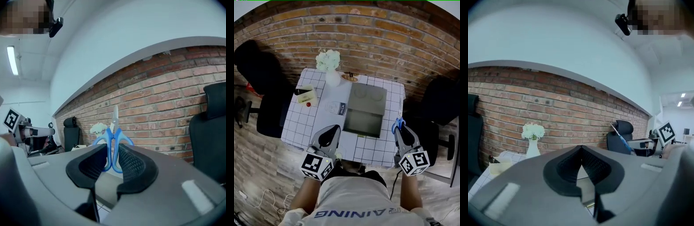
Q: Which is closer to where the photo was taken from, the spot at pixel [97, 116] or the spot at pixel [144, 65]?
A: the spot at pixel [144, 65]
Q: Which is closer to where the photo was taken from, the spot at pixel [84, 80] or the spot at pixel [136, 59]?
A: the spot at pixel [136, 59]
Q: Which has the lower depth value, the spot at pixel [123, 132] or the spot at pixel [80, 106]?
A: the spot at pixel [123, 132]
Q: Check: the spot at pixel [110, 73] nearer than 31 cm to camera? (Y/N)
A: N
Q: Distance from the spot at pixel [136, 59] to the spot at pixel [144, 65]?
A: 7.9 cm
